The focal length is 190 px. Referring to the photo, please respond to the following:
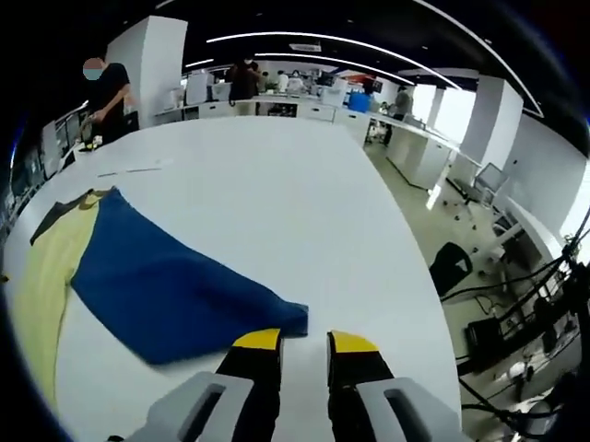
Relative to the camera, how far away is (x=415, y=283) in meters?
0.163

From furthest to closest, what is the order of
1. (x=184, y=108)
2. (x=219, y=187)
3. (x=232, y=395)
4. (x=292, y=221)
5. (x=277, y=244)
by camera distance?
(x=184, y=108), (x=219, y=187), (x=292, y=221), (x=277, y=244), (x=232, y=395)

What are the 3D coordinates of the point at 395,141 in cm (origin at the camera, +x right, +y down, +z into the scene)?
(152.1, -158.2, 263.4)

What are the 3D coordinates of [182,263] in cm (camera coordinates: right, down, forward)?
(-10.4, 2.2, 14.7)

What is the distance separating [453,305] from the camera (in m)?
1.049

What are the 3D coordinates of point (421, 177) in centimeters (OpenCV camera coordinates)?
(163.8, -83.4, 220.7)

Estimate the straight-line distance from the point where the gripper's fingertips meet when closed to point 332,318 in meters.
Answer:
0.013

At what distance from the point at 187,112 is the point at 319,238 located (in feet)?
10.831

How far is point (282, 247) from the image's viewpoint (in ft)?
0.601

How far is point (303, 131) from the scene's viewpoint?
556 millimetres

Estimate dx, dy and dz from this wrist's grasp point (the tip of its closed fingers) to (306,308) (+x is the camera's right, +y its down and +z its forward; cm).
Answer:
(-0.8, -0.4, 0.7)

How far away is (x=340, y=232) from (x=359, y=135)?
2.081 m

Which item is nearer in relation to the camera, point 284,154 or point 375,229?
point 375,229

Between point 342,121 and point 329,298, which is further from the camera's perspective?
point 342,121

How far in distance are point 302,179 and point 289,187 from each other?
3.6cm

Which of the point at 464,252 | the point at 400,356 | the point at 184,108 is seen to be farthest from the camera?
the point at 184,108

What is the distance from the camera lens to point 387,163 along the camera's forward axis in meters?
2.693

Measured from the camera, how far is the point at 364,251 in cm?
18.6

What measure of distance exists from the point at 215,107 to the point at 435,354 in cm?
248.5

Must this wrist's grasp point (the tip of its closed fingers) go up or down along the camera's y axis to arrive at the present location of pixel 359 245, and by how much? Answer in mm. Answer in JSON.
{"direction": "up", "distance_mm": 48}

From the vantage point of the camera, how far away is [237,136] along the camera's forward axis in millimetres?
472

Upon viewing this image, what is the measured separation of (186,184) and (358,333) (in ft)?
1.008

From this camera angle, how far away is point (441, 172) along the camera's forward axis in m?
2.116

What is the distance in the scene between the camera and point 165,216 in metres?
0.207

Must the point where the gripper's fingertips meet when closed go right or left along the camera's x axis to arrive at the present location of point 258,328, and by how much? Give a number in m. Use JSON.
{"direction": "left", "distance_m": 0.041}
